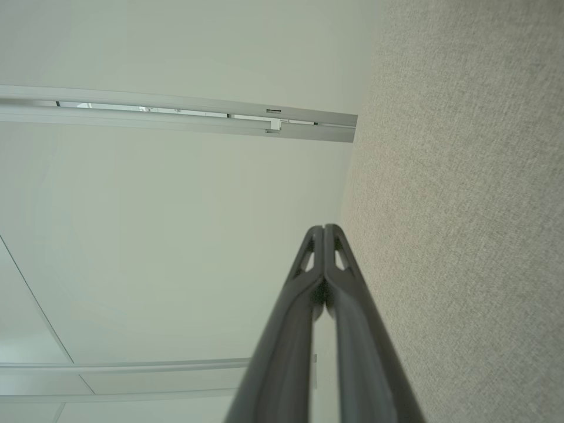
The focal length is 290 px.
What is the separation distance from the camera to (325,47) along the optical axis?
607 millimetres

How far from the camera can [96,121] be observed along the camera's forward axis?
2.252 ft

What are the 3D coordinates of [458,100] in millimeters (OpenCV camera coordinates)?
(119, -76, 181)

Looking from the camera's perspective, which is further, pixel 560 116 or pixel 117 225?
pixel 117 225

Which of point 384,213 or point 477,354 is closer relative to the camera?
point 477,354

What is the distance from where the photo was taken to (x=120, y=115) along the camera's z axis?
683 mm

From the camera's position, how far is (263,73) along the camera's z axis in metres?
0.64

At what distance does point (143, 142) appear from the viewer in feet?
2.36

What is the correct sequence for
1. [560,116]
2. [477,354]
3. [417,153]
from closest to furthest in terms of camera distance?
[560,116]
[477,354]
[417,153]

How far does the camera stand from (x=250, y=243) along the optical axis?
0.86m

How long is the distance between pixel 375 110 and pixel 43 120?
0.75 meters

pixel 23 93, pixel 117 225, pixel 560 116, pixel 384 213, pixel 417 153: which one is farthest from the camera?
pixel 117 225

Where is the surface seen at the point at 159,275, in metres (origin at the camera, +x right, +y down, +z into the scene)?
(-0.373, 0.195, 0.921)

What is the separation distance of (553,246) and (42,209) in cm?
103.0

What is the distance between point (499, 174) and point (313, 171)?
1.996 feet

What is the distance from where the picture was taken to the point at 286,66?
0.63 meters

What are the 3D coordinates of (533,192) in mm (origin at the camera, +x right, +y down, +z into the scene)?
(123, -9, 127)

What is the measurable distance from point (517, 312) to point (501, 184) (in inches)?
2.68

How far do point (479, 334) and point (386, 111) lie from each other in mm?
229

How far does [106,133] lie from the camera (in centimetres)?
71.0

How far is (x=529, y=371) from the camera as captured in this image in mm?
126

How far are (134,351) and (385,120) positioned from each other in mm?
1207

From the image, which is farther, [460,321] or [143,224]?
[143,224]
